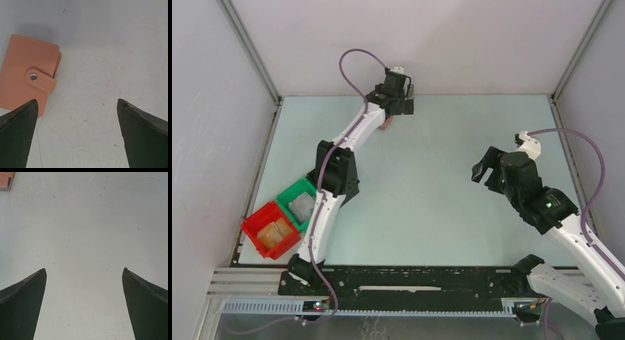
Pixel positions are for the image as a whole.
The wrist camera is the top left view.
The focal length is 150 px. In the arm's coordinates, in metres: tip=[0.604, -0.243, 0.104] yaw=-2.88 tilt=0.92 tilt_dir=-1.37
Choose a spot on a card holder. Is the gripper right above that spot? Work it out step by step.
Card holder: pixel (24, 78)
Where the gripper would land: (74, 98)
Gap right in the image ≈ -0.068 m
Gap up in the image ≈ 0.029 m
Image right, in the arm's axes = (cos(yaw), sin(yaw)) = (cos(-2.88), sin(-2.88)) = (-0.966, -0.259)
Image up, in the arm's axes = (-sin(yaw), cos(yaw)) = (0.259, -0.966)
Move = gap right × image right + gap up × image up = -0.068 × (-0.966, -0.259) + 0.029 × (0.259, -0.966) = (0.073, -0.010) m
Goal = tip + move = (0.604, -0.243) + (0.073, -0.010) = (0.677, -0.253) m
Distance to move = √(0.073² + (-0.010)²) = 0.074 m
Lined up (within 0.02 m)? 0.074 ≥ 0.02, so no
